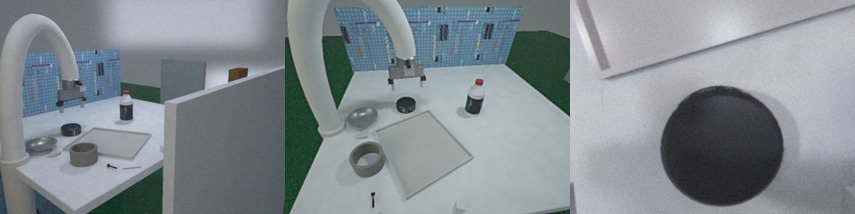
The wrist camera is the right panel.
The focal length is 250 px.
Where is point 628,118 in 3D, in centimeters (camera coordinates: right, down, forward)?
(-6.7, 0.9, 19.6)

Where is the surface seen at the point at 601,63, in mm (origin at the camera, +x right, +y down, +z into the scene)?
(-82, -32, 181)

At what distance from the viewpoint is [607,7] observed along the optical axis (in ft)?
0.58

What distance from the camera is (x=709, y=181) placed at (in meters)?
0.17

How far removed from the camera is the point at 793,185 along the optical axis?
0.21m

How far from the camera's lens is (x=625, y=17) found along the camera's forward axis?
0.18 metres

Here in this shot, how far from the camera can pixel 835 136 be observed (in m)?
0.20

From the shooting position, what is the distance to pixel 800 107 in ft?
0.65

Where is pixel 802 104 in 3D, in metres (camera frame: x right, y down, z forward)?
(0.071, -0.002, 0.199)

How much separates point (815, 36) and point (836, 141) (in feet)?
0.28

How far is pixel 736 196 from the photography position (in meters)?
0.17

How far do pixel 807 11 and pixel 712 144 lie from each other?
0.11 metres

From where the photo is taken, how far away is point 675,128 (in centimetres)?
16.3

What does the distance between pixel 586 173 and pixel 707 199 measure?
106 millimetres

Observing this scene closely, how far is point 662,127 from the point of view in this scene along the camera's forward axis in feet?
0.65
